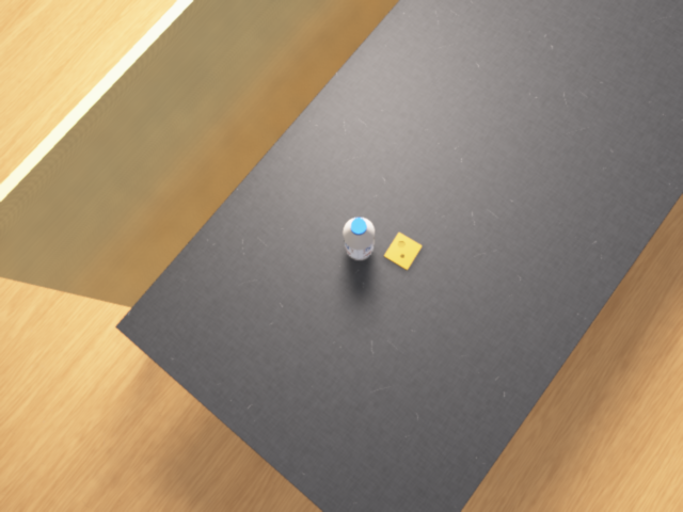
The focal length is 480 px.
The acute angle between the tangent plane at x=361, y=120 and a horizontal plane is 0 deg.
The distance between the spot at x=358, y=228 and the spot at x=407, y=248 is 18.7 centimetres.
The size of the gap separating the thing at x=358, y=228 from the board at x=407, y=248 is 2.6 centimetres.
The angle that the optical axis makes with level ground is 77 deg.
